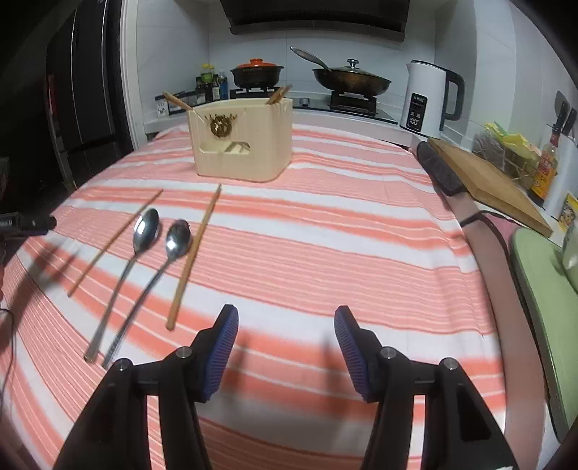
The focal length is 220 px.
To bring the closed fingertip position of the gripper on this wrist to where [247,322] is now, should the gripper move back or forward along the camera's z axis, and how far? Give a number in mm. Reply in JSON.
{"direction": "forward", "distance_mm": 39}

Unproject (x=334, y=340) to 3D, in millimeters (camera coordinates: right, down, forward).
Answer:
(38, 69, 157)

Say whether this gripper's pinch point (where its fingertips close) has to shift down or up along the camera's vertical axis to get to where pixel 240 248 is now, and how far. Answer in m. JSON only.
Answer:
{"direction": "up", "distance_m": 0.038}

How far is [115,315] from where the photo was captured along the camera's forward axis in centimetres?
16.0

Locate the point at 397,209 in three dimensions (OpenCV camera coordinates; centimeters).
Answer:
(15.7, -5.6, 27.9)

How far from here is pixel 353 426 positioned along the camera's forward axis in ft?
0.351

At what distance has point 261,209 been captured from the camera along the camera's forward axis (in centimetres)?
28.1

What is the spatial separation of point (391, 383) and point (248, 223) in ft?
0.754

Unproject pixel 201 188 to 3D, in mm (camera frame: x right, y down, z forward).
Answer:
(-133, -98, 328)

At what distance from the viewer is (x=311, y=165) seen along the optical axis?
0.383 meters

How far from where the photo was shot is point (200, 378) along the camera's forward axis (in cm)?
6.6

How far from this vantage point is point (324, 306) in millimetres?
179

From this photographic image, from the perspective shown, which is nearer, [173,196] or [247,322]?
[247,322]

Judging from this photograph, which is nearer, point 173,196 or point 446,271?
point 446,271

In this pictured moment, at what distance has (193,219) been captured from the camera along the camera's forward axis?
26.7 centimetres

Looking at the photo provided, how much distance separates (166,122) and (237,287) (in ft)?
2.731

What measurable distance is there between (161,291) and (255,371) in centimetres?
11.6

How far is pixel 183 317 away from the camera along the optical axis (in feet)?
0.551

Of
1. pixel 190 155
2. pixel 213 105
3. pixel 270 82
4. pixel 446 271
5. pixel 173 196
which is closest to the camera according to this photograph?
pixel 446 271

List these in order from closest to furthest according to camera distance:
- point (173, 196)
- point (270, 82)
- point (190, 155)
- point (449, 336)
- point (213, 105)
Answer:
point (449, 336) → point (173, 196) → point (213, 105) → point (190, 155) → point (270, 82)

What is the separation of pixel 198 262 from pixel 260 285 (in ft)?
0.235

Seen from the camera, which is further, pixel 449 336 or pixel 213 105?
pixel 213 105

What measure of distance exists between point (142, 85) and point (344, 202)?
974mm

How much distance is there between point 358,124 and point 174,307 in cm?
63.3

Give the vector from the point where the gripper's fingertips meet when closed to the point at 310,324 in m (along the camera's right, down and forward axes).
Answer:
(0.019, 0.022, 0.038)

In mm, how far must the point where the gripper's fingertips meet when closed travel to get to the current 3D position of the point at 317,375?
57

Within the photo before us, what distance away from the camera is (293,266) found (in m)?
0.213
